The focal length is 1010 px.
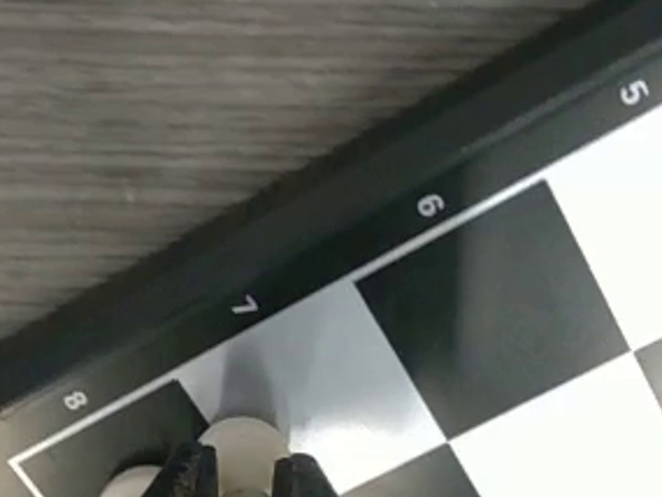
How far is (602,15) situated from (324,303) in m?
0.06

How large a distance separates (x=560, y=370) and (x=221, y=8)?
2.99 inches

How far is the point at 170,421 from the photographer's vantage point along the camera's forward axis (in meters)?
0.16

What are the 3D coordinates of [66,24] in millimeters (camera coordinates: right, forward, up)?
(-41, 155, 34)

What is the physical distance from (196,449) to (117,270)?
0.04 metres

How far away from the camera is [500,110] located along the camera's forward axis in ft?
0.48

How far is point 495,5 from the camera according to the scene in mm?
156

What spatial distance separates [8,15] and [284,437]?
0.08 m

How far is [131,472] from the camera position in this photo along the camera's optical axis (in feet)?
0.52

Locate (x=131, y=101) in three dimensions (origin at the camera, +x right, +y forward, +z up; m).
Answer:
(-0.032, 0.159, 0.023)

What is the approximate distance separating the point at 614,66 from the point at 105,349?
8.5cm

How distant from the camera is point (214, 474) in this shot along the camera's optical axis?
0.426ft

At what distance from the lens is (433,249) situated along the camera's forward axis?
151mm

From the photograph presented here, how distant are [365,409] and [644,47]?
0.217ft

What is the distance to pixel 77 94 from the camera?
0.16 metres

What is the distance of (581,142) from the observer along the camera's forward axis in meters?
0.15

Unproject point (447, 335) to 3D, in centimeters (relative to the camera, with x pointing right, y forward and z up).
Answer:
(1.8, 15.5, -1.4)

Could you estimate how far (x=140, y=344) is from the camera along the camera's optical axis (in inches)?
6.08
